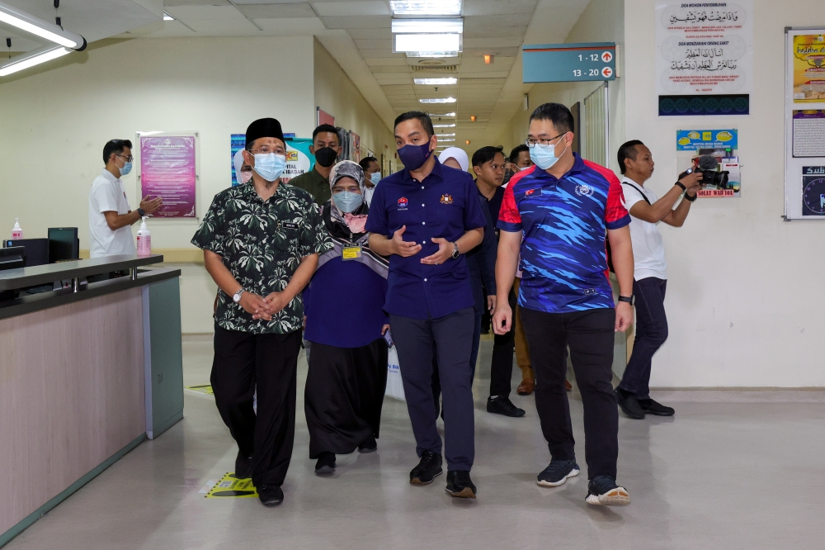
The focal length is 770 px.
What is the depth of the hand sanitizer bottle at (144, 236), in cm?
503.1
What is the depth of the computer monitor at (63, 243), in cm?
503.9
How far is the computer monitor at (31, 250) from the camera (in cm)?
485.9
